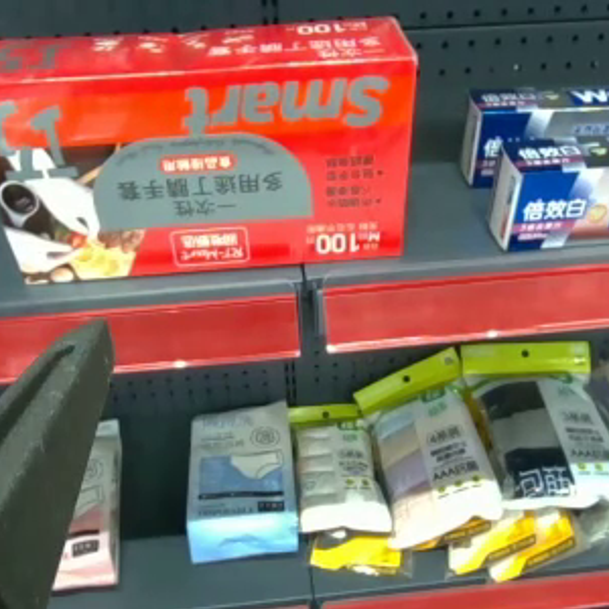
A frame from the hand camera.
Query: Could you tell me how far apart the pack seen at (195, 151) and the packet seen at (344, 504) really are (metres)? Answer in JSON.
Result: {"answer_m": 0.502}
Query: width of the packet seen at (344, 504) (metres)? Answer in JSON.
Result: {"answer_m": 0.091}
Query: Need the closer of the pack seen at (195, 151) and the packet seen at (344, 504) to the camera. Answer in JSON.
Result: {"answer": "pack"}
